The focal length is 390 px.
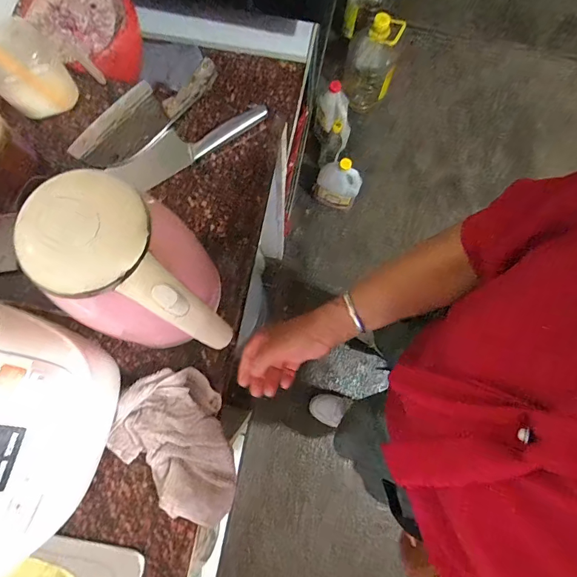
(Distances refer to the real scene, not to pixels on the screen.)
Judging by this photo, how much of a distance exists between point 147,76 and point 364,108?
90.5cm

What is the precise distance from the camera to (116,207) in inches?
12.12

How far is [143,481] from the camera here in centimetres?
49.3

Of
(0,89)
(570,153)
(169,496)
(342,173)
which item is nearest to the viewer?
(169,496)

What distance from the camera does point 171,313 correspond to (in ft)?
0.998

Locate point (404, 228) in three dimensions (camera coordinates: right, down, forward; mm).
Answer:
(469, -244, 1574)

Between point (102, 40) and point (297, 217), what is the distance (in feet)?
2.601

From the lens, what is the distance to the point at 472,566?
0.922ft

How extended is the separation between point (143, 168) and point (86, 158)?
1.144ft

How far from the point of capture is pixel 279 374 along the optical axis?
0.510 metres

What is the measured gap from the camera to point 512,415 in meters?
0.240

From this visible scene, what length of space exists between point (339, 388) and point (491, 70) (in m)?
1.274

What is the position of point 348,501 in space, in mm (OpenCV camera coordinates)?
(191, 681, 1245)

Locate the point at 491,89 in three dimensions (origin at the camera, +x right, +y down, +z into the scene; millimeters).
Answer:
(765, -751, 1468)

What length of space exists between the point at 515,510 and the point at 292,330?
26.8 centimetres

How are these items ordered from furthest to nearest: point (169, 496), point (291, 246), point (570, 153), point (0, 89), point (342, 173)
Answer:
1. point (570, 153)
2. point (291, 246)
3. point (342, 173)
4. point (0, 89)
5. point (169, 496)

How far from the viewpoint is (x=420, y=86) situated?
57.56 inches

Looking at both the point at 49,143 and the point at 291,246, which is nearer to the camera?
the point at 49,143

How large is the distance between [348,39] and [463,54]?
0.428 meters

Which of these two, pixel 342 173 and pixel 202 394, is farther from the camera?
pixel 342 173

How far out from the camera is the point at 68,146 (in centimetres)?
59.4

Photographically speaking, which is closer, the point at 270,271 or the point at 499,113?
the point at 270,271

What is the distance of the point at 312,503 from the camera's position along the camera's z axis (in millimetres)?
1260
